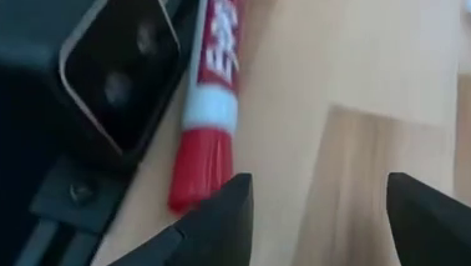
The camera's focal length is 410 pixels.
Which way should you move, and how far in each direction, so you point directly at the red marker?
Left by 3 centimeters and up by 3 centimeters
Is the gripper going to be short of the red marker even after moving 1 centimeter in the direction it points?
Yep
